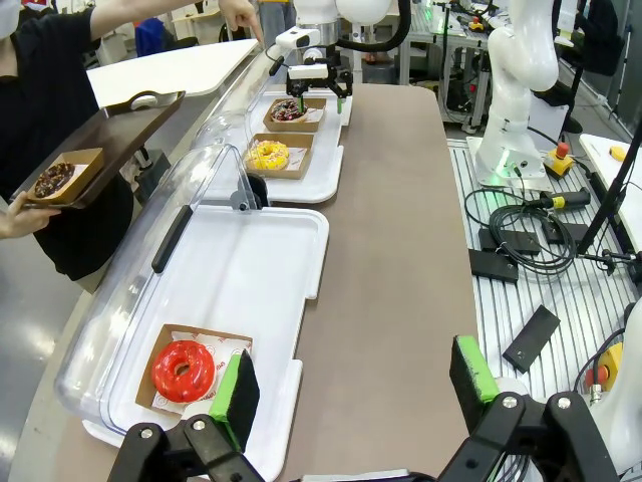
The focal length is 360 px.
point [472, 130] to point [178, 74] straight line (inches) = 81
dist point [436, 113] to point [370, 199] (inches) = 16
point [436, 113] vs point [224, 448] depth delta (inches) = 32
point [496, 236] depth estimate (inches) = 30
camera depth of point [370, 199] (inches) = 27
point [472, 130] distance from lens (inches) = 97
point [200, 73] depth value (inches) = 51
